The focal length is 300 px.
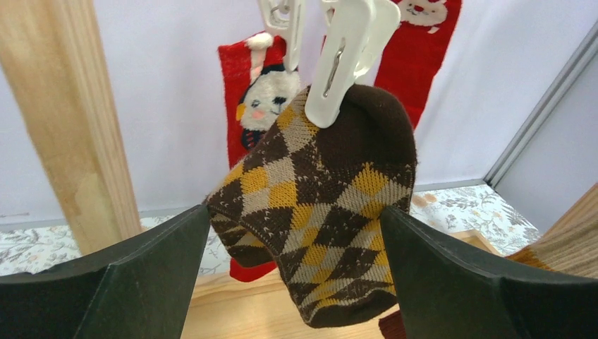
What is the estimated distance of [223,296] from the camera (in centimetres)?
41.6

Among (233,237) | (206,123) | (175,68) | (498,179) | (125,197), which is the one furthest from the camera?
(498,179)

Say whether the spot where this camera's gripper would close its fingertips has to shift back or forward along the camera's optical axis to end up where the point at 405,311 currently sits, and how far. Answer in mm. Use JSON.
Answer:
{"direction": "back", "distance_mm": 34}

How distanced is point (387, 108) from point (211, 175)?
461 mm

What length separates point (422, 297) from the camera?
0.329ft

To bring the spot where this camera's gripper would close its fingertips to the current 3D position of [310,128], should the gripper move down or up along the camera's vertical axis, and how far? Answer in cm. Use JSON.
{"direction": "up", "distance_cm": 3.9}

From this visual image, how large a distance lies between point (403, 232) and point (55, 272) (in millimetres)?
109

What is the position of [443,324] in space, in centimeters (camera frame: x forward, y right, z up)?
(8.6, 4.1, -4.3)

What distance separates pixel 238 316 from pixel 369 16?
407 mm

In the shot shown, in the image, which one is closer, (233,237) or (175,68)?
(233,237)

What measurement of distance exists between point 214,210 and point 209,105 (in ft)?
1.149

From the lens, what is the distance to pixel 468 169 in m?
0.797

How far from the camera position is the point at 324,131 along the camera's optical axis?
0.452 ft

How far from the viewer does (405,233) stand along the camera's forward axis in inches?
4.59

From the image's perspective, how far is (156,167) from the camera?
495 millimetres

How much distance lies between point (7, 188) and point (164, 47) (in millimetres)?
312

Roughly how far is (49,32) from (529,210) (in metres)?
0.939

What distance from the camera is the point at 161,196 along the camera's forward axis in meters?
0.531

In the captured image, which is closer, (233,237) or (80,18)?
(80,18)

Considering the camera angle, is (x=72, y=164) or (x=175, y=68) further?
(x=175, y=68)

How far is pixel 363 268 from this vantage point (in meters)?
0.158

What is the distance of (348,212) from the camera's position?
145 mm

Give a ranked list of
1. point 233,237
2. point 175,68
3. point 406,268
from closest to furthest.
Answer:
1. point 406,268
2. point 233,237
3. point 175,68

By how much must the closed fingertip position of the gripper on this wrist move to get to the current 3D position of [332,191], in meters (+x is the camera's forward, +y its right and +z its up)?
(-0.007, 0.017, 0.010)

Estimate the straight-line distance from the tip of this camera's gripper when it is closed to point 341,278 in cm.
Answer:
4.6

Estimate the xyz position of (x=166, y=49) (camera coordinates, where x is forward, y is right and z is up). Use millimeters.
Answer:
(389, -174, 160)

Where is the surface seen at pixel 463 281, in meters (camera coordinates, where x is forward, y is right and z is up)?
(0.075, 0.041, -0.027)
